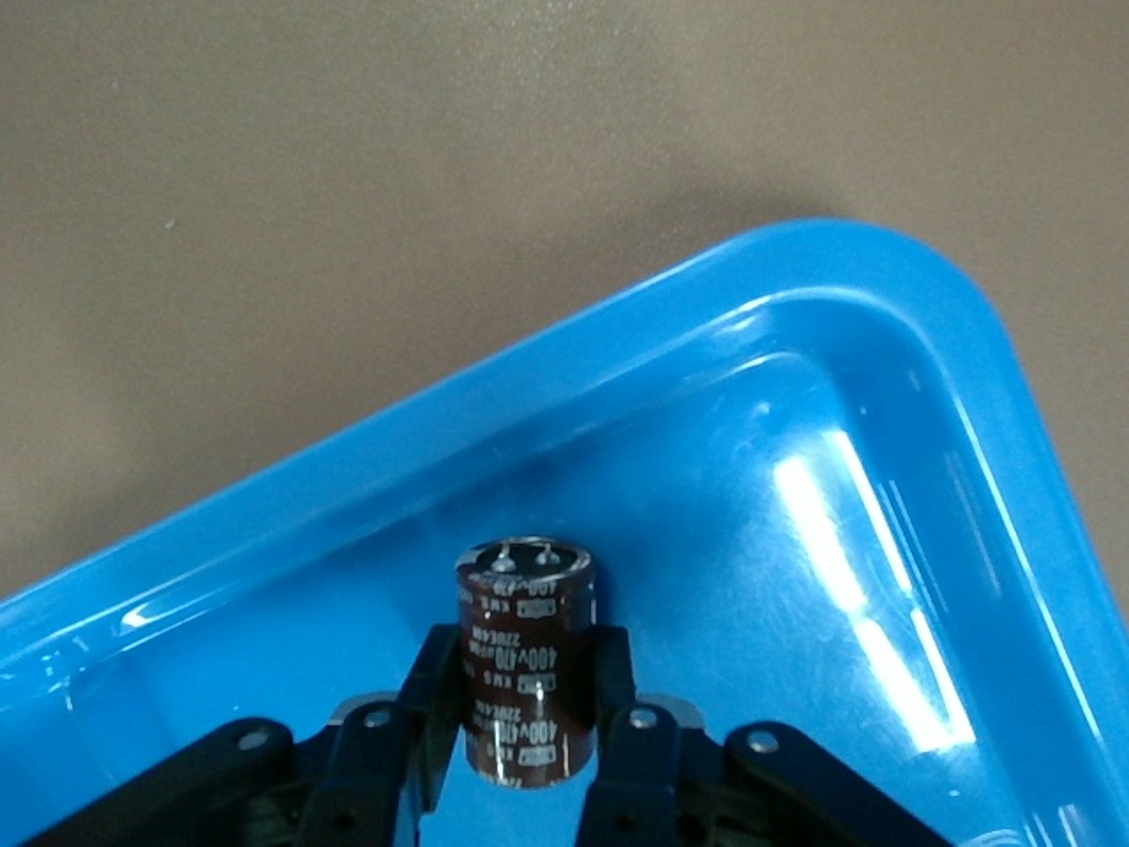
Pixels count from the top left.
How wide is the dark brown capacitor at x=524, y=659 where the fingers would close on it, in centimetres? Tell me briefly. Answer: Something like 2.8 cm.
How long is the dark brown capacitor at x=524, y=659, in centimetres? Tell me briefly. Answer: It measures roughly 5.2 cm.
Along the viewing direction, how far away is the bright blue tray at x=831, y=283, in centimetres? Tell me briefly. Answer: Looks like 11.6 cm.
